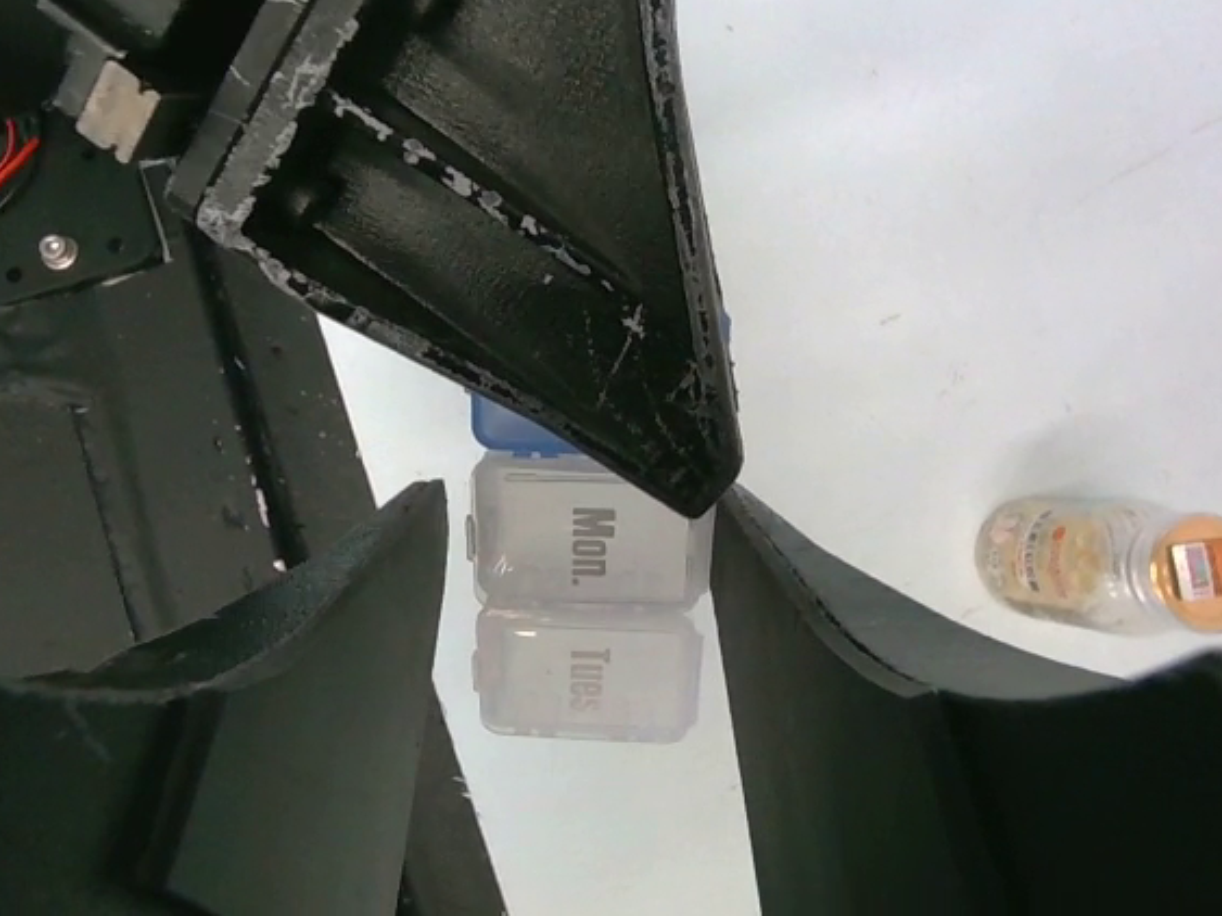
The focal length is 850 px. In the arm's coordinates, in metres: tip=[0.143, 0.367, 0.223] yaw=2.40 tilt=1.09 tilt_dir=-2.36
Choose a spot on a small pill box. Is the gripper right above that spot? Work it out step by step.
Small pill box: pixel (591, 593)
Where the gripper would land: (573, 496)
Gap right in the image ≈ 0.003 m
Gap up in the image ≈ -0.017 m
Image right, in the arm's axes = (cos(yaw), sin(yaw)) = (cos(2.40), sin(2.40)) = (-0.737, 0.675)
Image up, in the arm's axes = (-sin(yaw), cos(yaw)) = (-0.675, -0.737)
Move = gap right × image right + gap up × image up = 0.003 × (-0.737, 0.675) + (-0.017) × (-0.675, -0.737) = (0.009, 0.015) m
Target = tip + move = (0.143, 0.367) + (0.009, 0.015) = (0.152, 0.382) m
Length of the move = √(0.009² + 0.015²) = 0.017 m
Lined up (within 0.02 m)? 0.017 < 0.02, so yes
